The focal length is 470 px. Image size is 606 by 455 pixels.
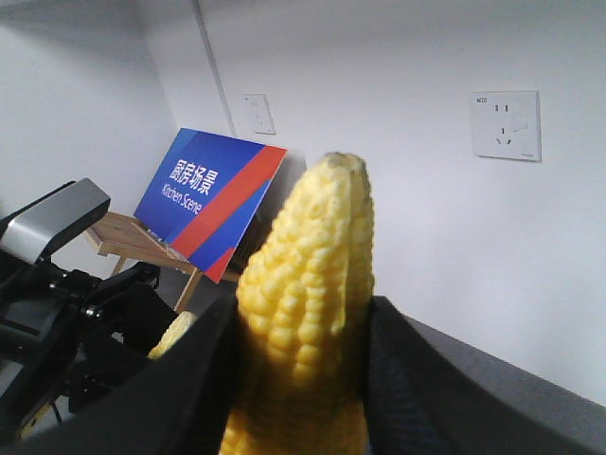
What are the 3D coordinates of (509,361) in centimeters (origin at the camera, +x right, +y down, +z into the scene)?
(34.0, 24.3, 76.4)

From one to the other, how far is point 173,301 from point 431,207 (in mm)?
708

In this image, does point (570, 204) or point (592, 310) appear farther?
point (592, 310)

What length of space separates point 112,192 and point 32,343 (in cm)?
110.9

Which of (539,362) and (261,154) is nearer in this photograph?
(539,362)

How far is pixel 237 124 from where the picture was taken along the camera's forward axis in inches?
43.95

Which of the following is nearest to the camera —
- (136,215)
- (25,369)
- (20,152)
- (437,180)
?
(25,369)

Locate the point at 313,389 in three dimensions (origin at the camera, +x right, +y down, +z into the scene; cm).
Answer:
(0.3, 3.8, 10.1)

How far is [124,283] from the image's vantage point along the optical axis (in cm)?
34.2

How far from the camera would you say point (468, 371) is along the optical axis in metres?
0.77

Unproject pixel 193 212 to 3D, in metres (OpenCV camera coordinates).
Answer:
(-0.248, 0.002, 1.086)

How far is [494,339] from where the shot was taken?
76.9 cm

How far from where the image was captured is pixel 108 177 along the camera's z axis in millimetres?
1312

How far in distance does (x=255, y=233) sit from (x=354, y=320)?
1116 millimetres

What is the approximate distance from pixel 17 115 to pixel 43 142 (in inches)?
3.31

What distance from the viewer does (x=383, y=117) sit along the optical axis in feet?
2.43

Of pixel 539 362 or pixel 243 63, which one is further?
pixel 243 63

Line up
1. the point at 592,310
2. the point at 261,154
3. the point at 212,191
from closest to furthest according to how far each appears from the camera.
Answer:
the point at 592,310 → the point at 261,154 → the point at 212,191

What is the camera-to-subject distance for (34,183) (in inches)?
47.37

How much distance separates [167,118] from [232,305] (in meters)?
1.36

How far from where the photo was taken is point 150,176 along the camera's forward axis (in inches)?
54.51

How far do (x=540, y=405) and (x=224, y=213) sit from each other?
652mm

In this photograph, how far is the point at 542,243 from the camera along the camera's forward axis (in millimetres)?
618
